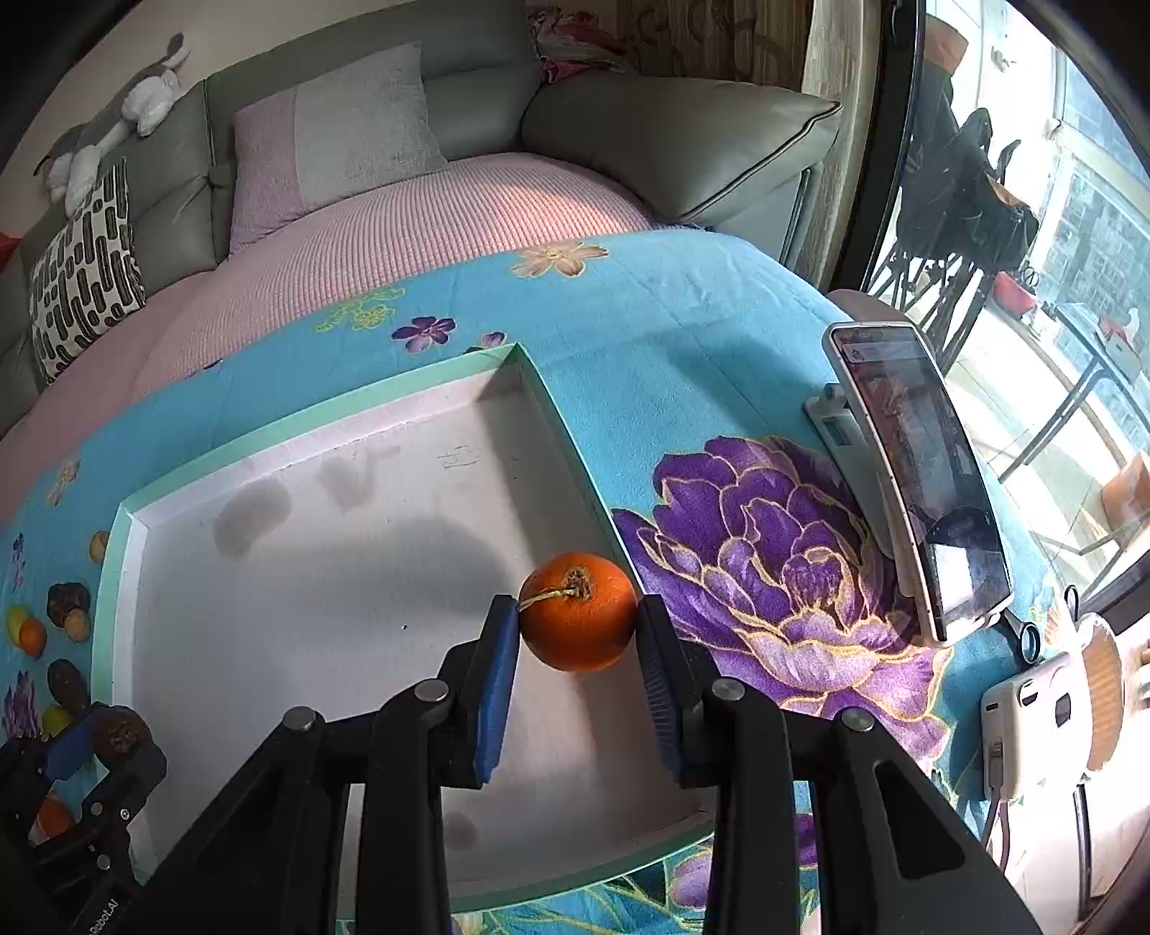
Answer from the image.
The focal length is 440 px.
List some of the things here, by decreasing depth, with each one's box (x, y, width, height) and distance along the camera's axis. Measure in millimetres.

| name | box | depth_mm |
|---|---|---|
| white phone stand | [804, 383, 112, 214] | 216 |
| white shallow tray | [92, 345, 621, 566] | 183 |
| smartphone | [823, 322, 189, 323] | 143 |

